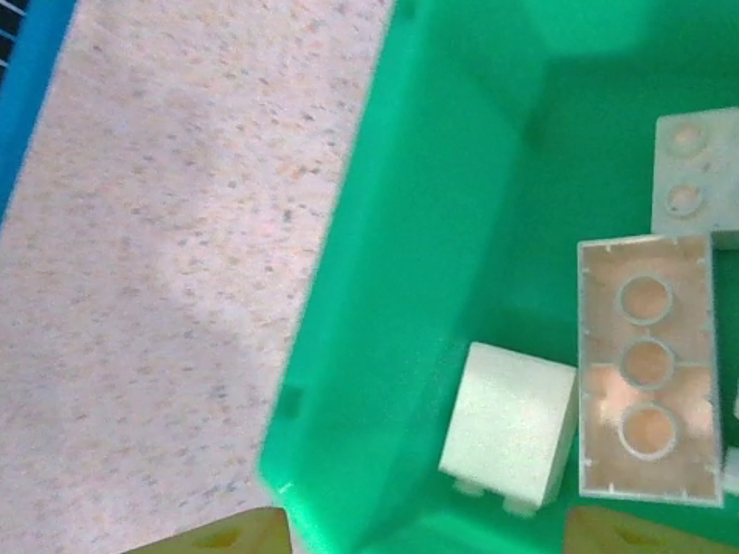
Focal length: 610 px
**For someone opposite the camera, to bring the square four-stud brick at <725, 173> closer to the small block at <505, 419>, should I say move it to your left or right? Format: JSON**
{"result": "right"}

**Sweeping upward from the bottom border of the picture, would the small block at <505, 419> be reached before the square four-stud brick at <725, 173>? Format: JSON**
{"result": "yes"}

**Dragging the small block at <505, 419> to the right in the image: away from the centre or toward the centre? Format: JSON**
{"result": "away from the centre"}

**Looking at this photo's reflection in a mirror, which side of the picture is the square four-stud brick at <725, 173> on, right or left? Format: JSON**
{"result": "left"}

